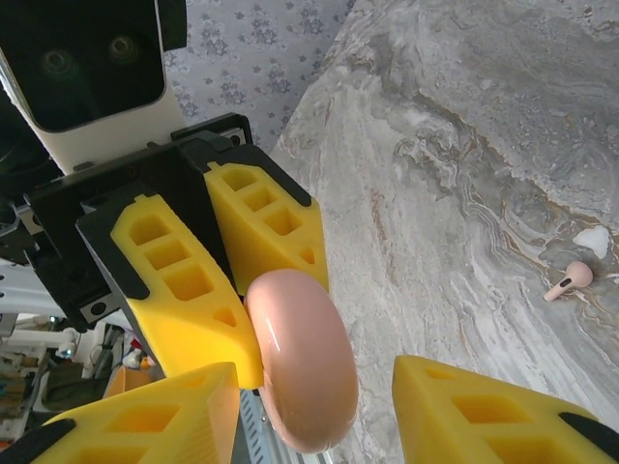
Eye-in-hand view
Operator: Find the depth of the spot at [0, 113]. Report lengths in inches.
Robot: 6 inches or so.
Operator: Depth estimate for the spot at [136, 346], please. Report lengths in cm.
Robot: Maybe 93 centimeters.
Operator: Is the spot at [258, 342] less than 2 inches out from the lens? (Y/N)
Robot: N.
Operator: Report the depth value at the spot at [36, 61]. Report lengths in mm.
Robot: About 98 millimeters.
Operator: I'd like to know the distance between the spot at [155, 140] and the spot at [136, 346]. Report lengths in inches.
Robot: Looks like 36 inches.
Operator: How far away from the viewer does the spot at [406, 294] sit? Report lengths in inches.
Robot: About 14 inches from the camera.
